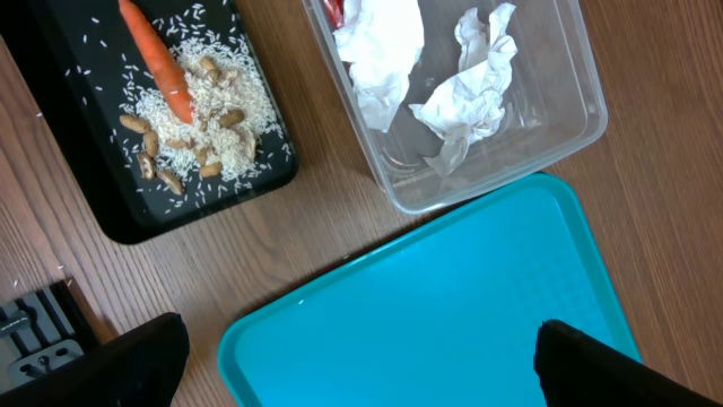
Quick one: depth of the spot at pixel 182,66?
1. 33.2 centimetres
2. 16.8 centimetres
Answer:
1
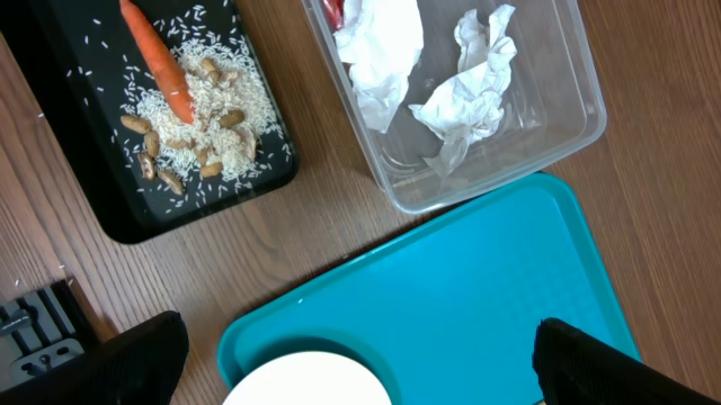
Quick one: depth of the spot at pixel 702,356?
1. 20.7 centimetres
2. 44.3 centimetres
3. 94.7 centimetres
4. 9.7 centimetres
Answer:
2
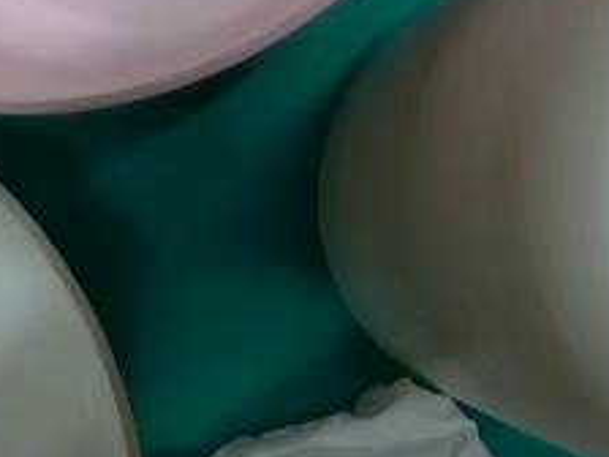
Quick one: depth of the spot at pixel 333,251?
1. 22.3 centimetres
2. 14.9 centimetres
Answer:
2
